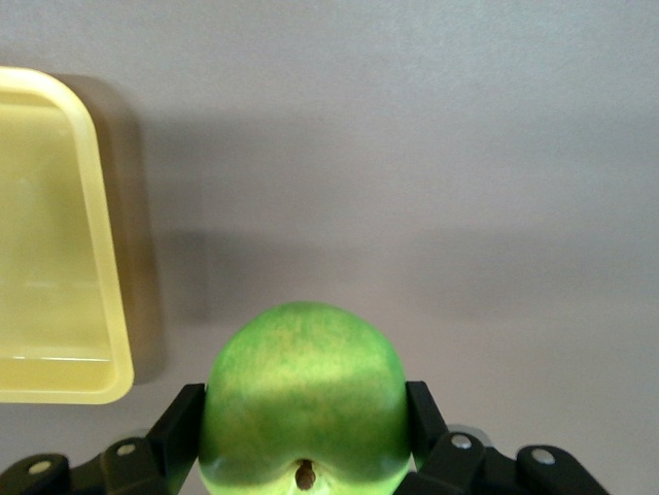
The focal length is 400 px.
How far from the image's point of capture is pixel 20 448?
39.8cm

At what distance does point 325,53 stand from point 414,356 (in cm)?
26.3

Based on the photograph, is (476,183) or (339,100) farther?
(476,183)

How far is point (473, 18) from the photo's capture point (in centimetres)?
26.1

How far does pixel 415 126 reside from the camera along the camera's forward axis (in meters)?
0.287

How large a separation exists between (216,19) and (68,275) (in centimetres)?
22.9

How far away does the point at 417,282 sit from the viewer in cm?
33.6

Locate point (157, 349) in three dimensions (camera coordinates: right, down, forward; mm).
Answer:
(-157, 89, 355)

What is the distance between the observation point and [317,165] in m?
0.296

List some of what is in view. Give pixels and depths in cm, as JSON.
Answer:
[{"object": "apple", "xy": [305, 387], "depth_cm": 12.6}]

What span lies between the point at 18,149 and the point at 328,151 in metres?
0.222

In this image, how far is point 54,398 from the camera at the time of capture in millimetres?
337

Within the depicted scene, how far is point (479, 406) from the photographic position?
39.1 cm

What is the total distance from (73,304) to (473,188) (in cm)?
33.9

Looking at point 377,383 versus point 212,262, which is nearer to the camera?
point 377,383

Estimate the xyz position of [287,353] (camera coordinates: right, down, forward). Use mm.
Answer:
(-15, 35, 134)

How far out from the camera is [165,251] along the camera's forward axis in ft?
1.046

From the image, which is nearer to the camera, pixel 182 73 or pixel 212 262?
pixel 182 73
